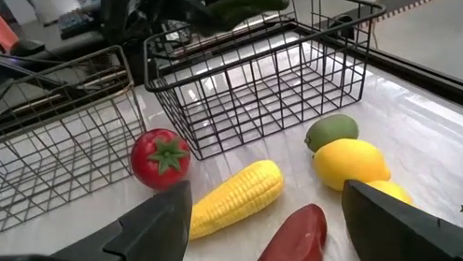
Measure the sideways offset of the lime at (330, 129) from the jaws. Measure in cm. right: 8.9 cm
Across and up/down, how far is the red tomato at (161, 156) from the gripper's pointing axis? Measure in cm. left: 9.8 cm, down: 7.7 cm
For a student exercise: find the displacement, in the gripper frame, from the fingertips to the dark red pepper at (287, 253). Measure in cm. right: 2.6 cm, down: 10.2 cm, forward: 9.1 cm
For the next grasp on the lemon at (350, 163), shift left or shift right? right
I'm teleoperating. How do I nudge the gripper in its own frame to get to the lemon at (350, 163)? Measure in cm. right: 9.2 cm, down: 5.9 cm, forward: 15.9 cm
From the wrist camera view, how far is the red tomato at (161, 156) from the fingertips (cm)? 25.1 cm
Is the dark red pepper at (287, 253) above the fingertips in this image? no
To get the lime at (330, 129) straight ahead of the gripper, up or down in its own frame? down
